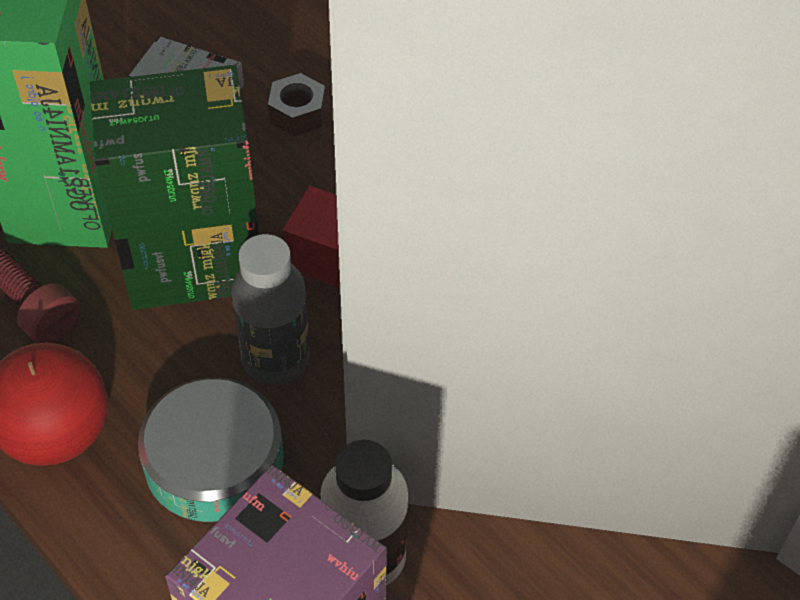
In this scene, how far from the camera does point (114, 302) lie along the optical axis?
0.93 metres

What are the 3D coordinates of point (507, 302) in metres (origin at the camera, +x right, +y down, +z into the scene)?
(0.051, 0.001, 0.660)

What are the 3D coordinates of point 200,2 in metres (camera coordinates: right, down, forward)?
(-0.157, -0.234, 1.095)

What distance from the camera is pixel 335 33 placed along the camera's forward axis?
0.54m

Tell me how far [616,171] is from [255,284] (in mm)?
300

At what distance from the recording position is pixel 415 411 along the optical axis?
75.3 centimetres

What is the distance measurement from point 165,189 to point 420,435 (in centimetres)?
21.5

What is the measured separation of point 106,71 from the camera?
3.444ft

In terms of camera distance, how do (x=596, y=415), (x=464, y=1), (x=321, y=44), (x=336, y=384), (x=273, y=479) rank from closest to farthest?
(x=464, y=1), (x=273, y=479), (x=596, y=415), (x=336, y=384), (x=321, y=44)

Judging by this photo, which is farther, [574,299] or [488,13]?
[574,299]

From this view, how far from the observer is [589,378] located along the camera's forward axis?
0.70 meters

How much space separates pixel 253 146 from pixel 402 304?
0.37m

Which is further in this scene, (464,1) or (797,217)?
(797,217)

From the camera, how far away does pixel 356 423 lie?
772 millimetres

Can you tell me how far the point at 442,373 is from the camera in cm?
71.8

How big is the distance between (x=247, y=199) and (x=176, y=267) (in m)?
0.08

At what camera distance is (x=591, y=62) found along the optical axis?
52.7 centimetres
